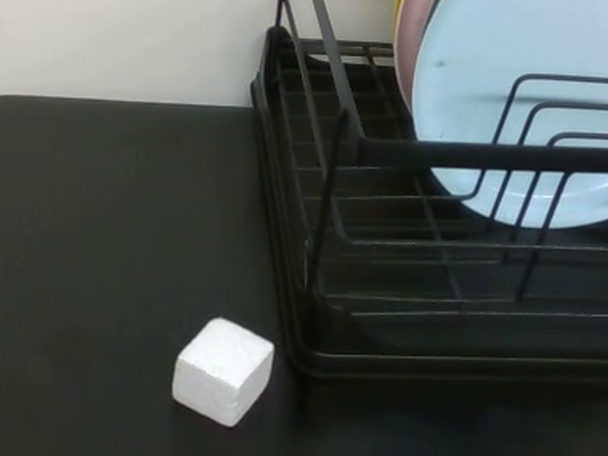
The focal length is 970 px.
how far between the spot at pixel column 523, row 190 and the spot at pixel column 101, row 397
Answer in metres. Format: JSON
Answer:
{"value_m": 0.273}
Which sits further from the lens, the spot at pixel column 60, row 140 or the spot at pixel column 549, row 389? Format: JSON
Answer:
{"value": "spot at pixel column 60, row 140"}
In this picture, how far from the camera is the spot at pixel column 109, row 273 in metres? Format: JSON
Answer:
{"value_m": 0.531}
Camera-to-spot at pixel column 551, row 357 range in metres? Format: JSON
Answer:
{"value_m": 0.489}
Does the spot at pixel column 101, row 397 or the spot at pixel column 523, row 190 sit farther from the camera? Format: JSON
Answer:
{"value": "spot at pixel column 523, row 190"}
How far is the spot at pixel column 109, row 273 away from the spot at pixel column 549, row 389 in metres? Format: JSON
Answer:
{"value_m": 0.242}
